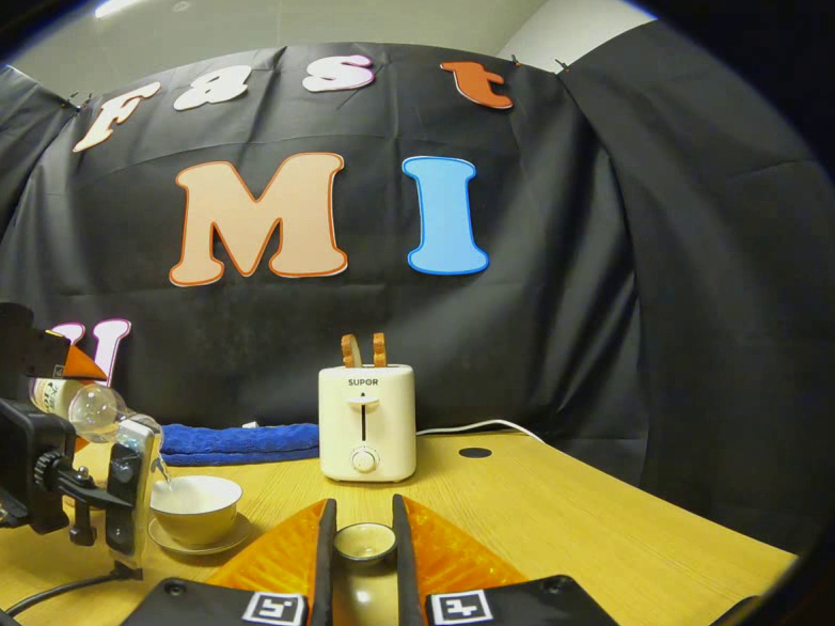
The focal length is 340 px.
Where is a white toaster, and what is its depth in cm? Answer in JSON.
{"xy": [364, 392], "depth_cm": 42.1}
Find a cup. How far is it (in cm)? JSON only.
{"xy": [193, 502], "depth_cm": 23.5}
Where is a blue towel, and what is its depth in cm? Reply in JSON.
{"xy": [199, 445], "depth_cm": 49.2}
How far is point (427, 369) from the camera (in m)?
0.667
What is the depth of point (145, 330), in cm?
68.3
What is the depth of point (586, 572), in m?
0.163
